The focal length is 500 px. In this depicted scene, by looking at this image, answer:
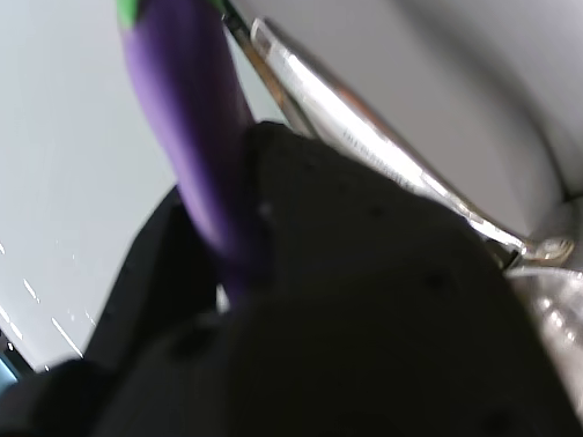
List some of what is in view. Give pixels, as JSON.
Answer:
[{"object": "brinjal", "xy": [181, 74]}]

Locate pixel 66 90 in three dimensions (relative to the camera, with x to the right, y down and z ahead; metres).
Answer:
(-0.227, -0.128, 0.448)

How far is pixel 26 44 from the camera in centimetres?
42.4

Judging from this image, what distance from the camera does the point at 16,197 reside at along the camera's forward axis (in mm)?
468

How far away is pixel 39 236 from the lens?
483 millimetres

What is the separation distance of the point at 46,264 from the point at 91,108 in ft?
0.583

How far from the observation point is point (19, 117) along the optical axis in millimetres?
445

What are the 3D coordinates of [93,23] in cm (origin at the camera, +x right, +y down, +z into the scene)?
(-20.1, -19.6, 44.1)

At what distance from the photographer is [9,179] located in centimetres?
46.2

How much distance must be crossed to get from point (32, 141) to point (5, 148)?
0.038m

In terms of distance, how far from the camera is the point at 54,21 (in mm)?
427

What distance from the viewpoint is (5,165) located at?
45.7cm

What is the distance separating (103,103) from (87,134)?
0.116ft

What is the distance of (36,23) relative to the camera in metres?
0.422

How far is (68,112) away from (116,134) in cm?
5.6
